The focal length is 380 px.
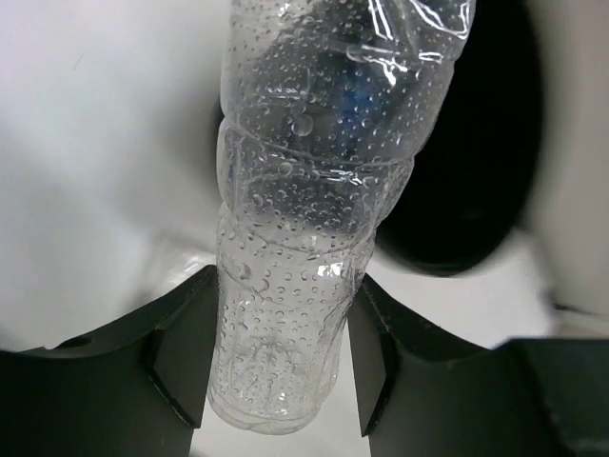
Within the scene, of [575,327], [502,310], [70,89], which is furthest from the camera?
[575,327]

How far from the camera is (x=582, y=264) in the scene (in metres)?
0.780

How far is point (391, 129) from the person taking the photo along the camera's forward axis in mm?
107

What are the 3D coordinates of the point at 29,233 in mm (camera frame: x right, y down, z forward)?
(-256, 2, 354)

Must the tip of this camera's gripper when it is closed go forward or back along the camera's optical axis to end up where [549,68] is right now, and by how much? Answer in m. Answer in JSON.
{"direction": "forward", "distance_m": 0.148}

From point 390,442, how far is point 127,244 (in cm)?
38.1

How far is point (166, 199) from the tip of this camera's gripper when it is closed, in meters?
0.305

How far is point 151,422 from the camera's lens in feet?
0.258

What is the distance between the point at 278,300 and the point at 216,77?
0.372m

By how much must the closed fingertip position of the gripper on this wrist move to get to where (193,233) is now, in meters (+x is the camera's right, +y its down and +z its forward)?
(-0.115, -0.015, 0.286)

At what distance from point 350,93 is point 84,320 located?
0.392 m

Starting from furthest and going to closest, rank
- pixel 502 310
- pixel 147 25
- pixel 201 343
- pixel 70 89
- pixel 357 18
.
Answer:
pixel 502 310 → pixel 147 25 → pixel 70 89 → pixel 201 343 → pixel 357 18

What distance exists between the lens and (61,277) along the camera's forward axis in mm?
371

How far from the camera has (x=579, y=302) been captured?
0.883 meters

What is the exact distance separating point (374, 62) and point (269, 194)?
48 millimetres

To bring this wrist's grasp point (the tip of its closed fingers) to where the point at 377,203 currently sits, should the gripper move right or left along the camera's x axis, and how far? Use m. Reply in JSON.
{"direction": "right", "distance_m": 0.031}

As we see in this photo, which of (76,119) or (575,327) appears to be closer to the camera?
(76,119)

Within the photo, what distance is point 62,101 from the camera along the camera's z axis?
35.6 centimetres

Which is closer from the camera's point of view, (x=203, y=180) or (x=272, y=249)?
(x=272, y=249)

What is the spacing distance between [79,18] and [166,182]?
174 mm

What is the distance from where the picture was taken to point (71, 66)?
0.357 meters

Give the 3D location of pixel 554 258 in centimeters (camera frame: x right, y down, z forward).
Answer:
(57.5, 5.9, 82.6)

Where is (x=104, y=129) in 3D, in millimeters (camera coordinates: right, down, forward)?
(-196, -104, 377)

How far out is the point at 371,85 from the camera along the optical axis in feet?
0.328

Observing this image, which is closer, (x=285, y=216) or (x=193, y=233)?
(x=285, y=216)

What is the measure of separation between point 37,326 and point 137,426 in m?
0.373

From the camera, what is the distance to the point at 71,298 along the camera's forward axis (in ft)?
1.240
